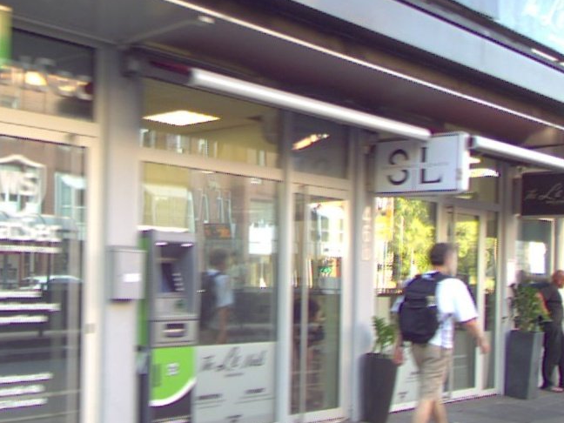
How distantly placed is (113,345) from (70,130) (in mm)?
1533

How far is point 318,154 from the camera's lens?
8.74 metres

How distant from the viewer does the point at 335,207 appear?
9.04 meters

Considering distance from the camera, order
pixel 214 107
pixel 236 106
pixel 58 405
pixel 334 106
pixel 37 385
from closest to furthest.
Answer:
pixel 37 385 → pixel 58 405 → pixel 334 106 → pixel 236 106 → pixel 214 107

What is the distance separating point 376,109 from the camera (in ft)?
25.5

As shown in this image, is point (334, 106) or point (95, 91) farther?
point (334, 106)

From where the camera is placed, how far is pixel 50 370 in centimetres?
576

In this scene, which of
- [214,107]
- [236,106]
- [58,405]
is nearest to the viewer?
[58,405]

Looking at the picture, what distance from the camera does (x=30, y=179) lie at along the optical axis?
5.75 metres

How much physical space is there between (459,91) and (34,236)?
14.8ft

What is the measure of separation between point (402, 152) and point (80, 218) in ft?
12.2

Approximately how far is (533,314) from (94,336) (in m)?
6.94

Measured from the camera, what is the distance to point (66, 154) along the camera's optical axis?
6.18 m

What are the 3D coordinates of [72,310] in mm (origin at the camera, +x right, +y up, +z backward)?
(-1486, -668, -6006)

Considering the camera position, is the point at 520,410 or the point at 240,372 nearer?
the point at 240,372

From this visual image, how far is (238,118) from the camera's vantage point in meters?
8.52

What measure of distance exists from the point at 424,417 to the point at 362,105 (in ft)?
9.42

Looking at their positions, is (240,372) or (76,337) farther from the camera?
(240,372)

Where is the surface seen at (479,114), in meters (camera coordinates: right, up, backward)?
(1.98, 0.96, -9.83)

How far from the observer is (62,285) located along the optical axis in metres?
6.00

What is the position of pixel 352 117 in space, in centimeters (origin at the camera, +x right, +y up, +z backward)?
(54, 74, -753)

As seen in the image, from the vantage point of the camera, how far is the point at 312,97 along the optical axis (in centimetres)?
706

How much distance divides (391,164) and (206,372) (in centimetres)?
297
